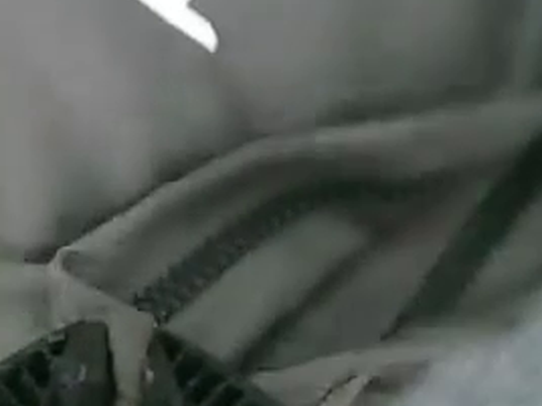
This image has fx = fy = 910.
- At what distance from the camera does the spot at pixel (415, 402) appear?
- Roughly 17.6 cm
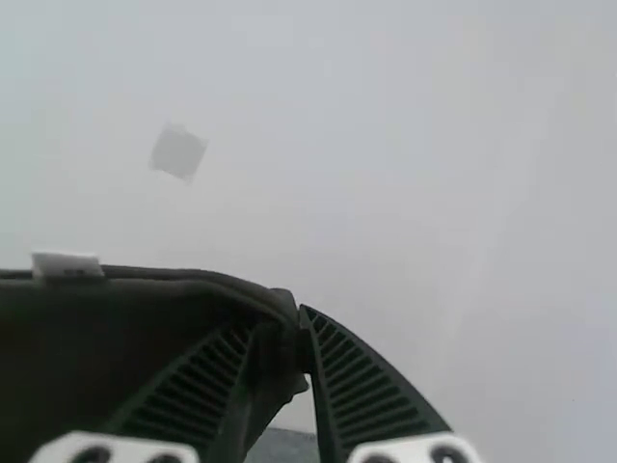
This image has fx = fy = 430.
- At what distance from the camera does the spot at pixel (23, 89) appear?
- Roughly 50.6 cm
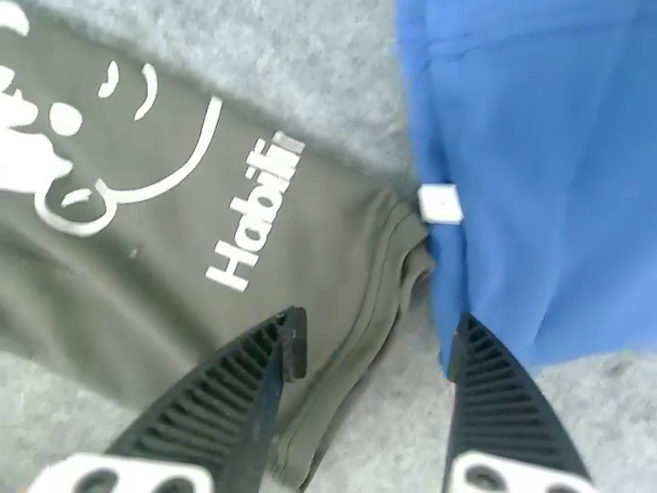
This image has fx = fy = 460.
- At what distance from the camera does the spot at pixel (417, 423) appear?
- Roughly 24.8 cm
